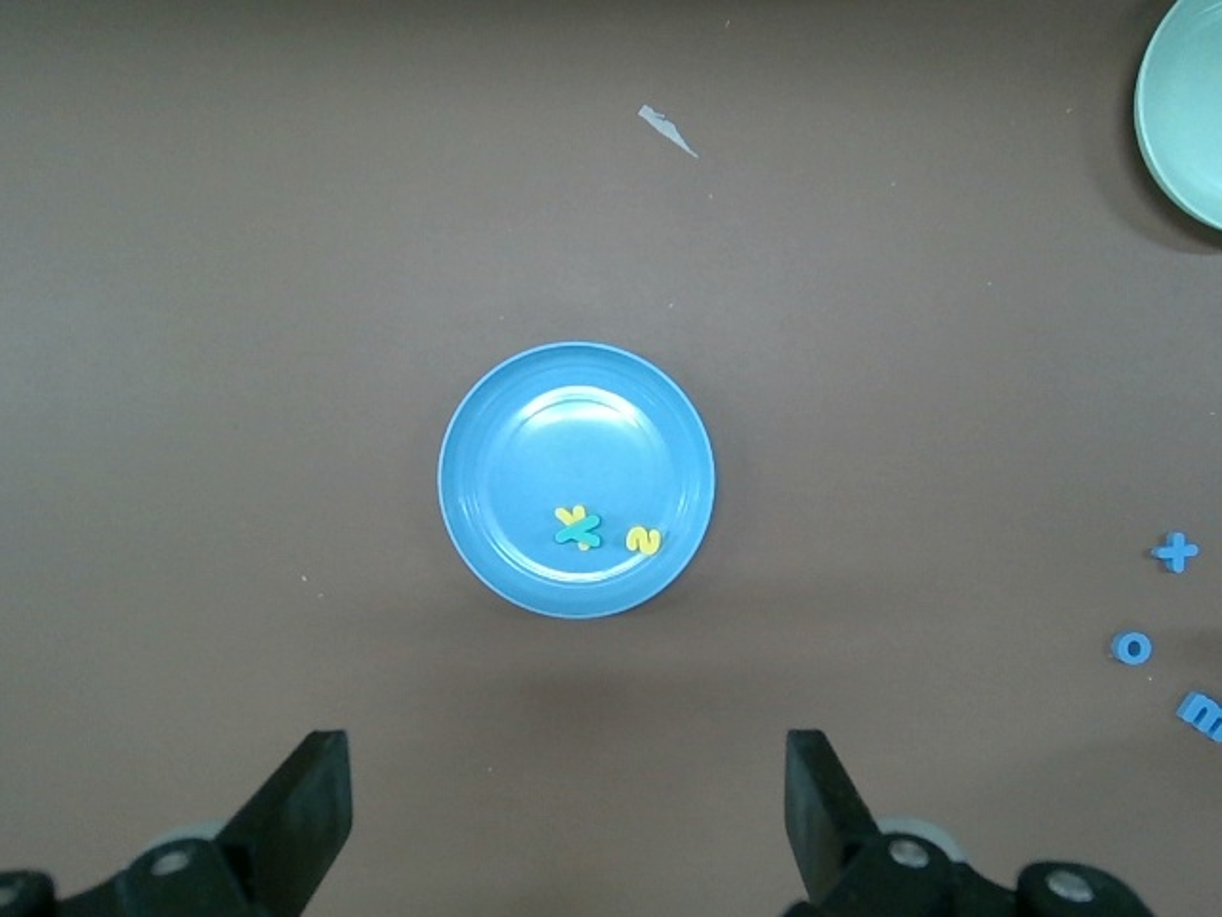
(1) Ignore everything else; how wide is the blue plate near 575,472?
Solution: My estimate is 19 centimeters.
(2) camera to the blue cross near 1177,549 distance pls
Solution: I'd estimate 55 centimeters.
(3) What's the spatial distance between the blue plate near 575,472 and the blue cross near 1177,549?
Solution: Roughly 45 centimeters in a straight line.
(4) What's the depth of the blue plate near 575,472 in this frame?
Solution: The blue plate near 575,472 sits about 55 centimeters away.
